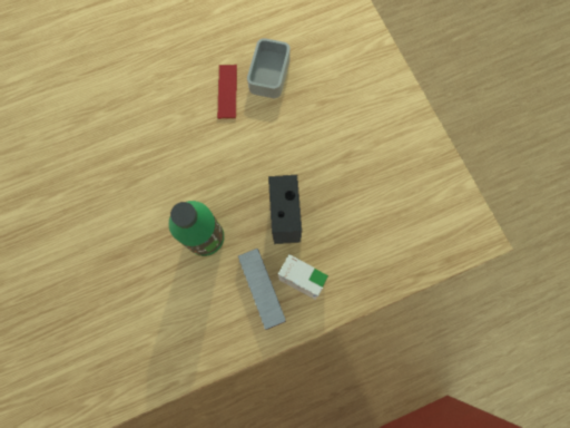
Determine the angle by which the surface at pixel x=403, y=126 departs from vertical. About 90°
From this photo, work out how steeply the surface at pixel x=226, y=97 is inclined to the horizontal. About 0°
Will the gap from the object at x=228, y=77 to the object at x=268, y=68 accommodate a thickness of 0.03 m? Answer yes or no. No
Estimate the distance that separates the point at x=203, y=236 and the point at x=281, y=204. About 0.11 m
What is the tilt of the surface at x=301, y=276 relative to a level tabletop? About 1°
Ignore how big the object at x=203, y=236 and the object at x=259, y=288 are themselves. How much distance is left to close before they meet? About 0.03 m
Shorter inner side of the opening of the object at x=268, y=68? About 0.05 m
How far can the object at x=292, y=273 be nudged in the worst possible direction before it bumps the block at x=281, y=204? About 0.03 m
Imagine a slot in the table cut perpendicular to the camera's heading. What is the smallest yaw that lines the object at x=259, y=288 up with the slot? About 68°
